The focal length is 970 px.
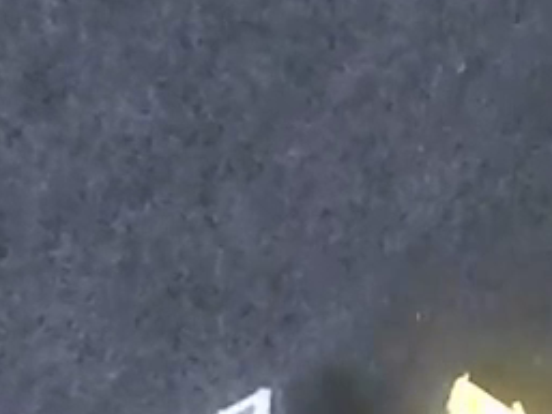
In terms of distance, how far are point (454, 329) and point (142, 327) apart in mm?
42

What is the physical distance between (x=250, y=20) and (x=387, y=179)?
0.028 m

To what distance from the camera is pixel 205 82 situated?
0.437ft

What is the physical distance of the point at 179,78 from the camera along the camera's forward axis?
0.438 feet

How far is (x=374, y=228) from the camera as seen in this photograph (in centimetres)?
13.2

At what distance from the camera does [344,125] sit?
0.133 meters

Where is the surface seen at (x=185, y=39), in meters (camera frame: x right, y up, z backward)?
(-0.012, 0.022, -0.134)

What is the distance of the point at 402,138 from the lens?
5.23 inches

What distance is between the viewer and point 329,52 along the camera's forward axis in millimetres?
134

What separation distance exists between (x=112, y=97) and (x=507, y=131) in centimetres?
5.3

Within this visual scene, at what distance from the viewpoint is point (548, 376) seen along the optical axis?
0.132 m

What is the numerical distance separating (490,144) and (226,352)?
46 mm

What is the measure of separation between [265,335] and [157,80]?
0.037 meters

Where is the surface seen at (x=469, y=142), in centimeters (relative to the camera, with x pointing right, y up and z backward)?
(2.6, 0.9, -13.3)

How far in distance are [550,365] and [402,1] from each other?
54 mm

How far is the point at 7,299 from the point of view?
0.132m

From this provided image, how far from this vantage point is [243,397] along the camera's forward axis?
13.1cm

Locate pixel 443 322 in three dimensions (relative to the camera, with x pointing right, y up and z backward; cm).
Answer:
(2.3, -1.6, -13.2)
